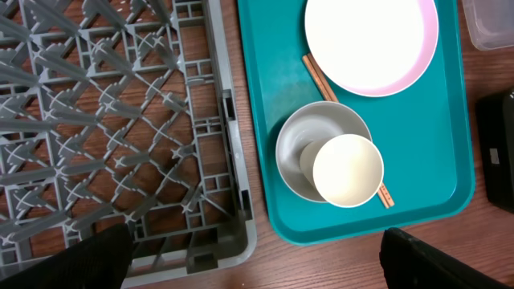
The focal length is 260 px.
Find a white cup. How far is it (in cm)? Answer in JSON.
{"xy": [341, 161], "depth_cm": 26.9}
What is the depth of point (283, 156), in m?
0.34
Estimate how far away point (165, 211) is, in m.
0.33
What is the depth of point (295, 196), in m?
0.35
